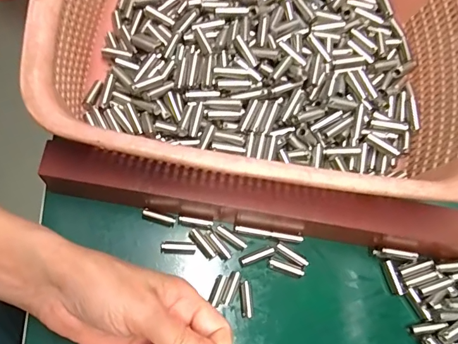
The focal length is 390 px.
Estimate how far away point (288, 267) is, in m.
0.274
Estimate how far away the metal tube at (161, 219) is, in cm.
28.3
